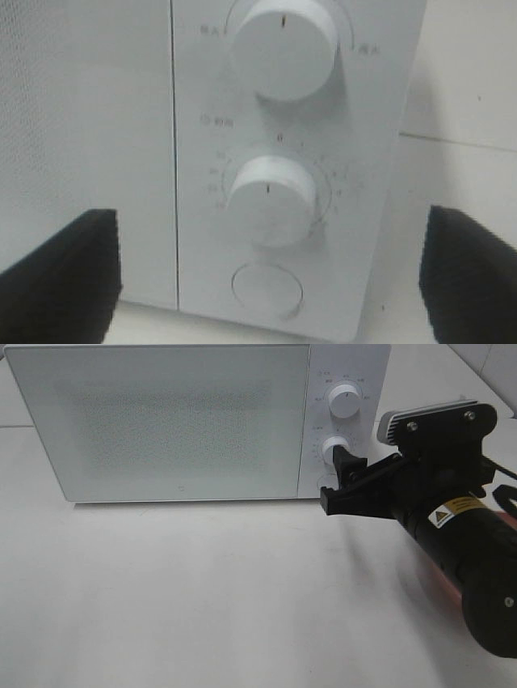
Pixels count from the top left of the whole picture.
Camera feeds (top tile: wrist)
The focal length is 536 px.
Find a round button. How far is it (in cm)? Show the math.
Position in the image: (267, 288)
Endpoints: (235, 274), (300, 306)
Size in pixels = √((300 − 235)² + (306 − 274)²) = 72 px
True size ≈ 3.7 cm
Depth = focal length × true size ÷ size in pixels = 536 × 3.7 ÷ 72 = 27.5 cm
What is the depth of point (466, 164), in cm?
46.9
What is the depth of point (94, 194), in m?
0.263
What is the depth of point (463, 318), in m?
0.101
